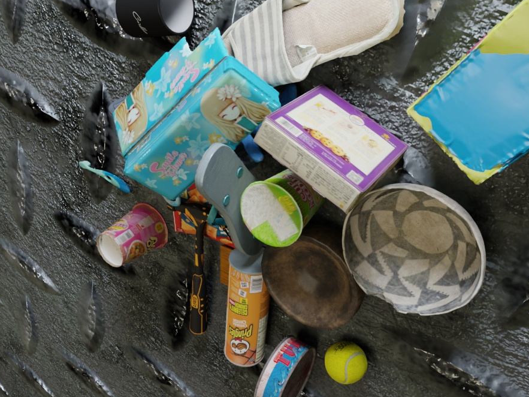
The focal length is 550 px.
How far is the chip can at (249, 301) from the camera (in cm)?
94.9
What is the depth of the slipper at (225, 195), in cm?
79.7
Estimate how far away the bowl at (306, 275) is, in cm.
82.8
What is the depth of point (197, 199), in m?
0.92
